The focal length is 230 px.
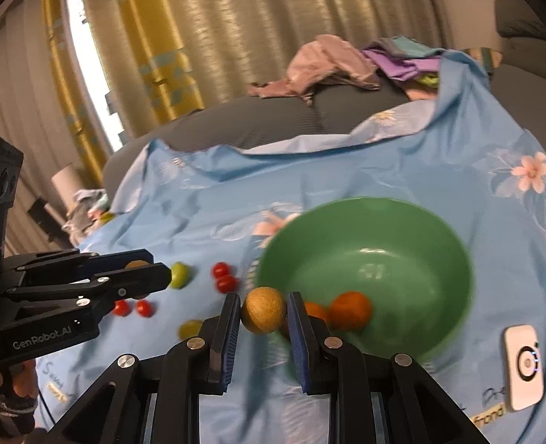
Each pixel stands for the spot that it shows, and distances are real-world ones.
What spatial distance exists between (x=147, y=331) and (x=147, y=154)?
0.537 meters

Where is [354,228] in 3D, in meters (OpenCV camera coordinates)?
(0.101, 0.007, 0.279)

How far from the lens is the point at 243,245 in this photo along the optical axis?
1.196ft

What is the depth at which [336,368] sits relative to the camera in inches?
2.59

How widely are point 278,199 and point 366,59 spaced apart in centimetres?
43.3

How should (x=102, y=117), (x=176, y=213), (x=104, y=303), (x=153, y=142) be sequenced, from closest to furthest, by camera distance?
(x=104, y=303)
(x=176, y=213)
(x=153, y=142)
(x=102, y=117)

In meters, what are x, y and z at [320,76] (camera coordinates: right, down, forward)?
(0.126, -0.380, 0.518)

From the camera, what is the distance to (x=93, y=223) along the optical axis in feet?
2.303

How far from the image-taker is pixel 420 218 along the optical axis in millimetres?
228

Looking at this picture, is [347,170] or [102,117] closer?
[347,170]

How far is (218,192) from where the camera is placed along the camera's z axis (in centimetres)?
57.1

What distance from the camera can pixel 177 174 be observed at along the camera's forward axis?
637 millimetres

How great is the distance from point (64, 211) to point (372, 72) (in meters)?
1.765

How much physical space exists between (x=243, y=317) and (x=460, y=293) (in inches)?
7.51

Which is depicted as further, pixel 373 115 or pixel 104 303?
pixel 373 115

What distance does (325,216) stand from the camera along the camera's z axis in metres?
0.275

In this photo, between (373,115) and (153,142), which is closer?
(373,115)

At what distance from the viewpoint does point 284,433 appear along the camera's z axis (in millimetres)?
140

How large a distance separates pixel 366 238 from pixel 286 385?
0.639 ft

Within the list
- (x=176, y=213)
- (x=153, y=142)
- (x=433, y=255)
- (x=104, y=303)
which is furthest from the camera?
(x=153, y=142)

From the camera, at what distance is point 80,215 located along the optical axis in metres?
0.664

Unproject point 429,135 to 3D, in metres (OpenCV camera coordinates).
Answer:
(0.378, -0.214, 0.448)
